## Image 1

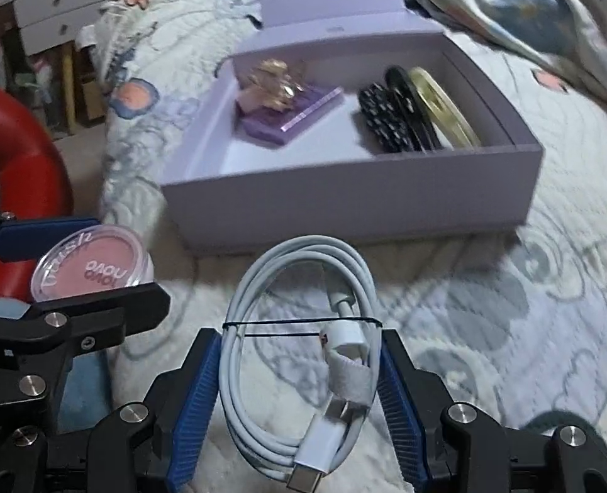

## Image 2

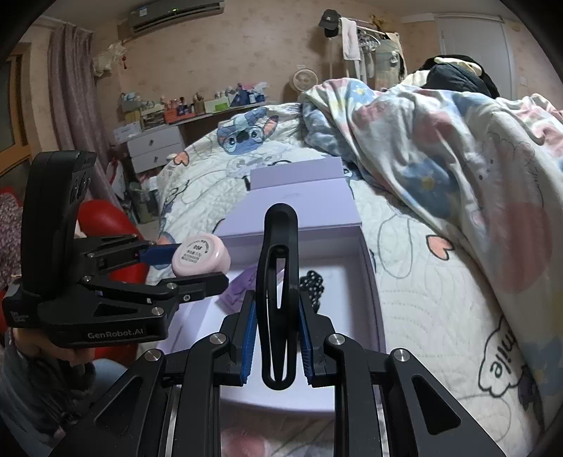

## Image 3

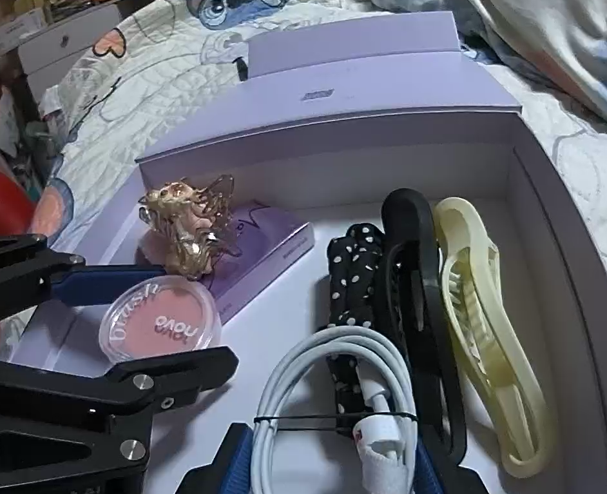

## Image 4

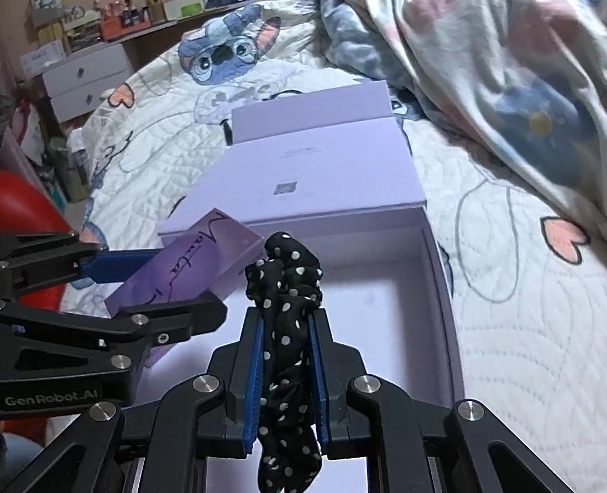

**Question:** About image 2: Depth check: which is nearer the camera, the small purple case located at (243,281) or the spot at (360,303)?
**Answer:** The spot at (360,303), by the look of it.

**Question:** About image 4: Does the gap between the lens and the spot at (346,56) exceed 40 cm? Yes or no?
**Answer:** Yes.

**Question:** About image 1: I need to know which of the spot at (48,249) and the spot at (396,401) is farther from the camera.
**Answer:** That's the spot at (48,249).

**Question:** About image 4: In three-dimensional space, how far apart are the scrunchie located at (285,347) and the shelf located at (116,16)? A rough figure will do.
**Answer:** About 185 cm, straight-line.

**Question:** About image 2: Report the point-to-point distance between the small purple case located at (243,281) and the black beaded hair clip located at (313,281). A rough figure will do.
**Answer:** About 10 cm apart.

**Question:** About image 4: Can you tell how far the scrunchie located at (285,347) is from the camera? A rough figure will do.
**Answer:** It's about 11 cm away.

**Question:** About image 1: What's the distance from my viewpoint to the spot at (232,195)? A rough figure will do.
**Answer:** It's 21 cm away.

